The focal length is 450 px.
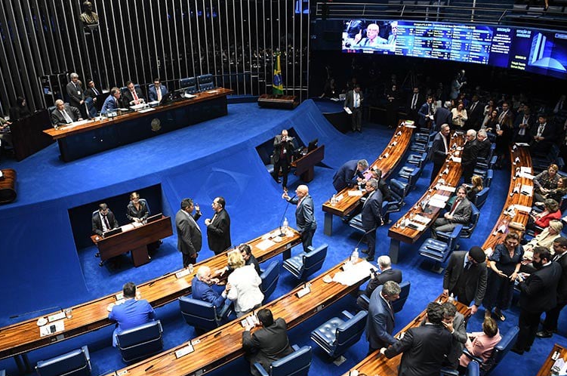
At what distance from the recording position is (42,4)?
40.6 feet

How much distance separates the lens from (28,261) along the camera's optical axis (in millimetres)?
7999

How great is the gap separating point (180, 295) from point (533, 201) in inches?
286

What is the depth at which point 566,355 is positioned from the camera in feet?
17.3

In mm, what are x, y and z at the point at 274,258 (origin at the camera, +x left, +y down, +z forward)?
(181, 1392, 8881)

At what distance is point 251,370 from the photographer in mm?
5476

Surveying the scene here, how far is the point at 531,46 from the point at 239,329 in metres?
10.5

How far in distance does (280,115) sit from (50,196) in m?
7.37

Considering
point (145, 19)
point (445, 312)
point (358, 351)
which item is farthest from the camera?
point (145, 19)

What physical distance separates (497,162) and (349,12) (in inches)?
340

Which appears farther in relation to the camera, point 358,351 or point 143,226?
point 143,226

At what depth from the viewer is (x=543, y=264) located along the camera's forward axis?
582 cm

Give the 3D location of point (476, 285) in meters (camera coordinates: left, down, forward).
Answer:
(-2.65, 1.33, 6.25)

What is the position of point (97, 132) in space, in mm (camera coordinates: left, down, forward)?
(4595, -1367, 10970)

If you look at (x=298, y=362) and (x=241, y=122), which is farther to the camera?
(x=241, y=122)

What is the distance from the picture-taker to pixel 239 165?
11161 mm

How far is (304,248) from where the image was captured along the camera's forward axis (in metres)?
8.38

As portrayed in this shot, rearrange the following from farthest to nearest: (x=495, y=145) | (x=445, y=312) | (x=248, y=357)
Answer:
(x=495, y=145) → (x=248, y=357) → (x=445, y=312)

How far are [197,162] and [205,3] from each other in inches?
311

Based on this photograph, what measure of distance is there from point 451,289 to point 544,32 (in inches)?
316

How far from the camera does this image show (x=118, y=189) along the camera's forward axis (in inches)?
367

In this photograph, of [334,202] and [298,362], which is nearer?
[298,362]

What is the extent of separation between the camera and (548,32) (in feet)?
36.0
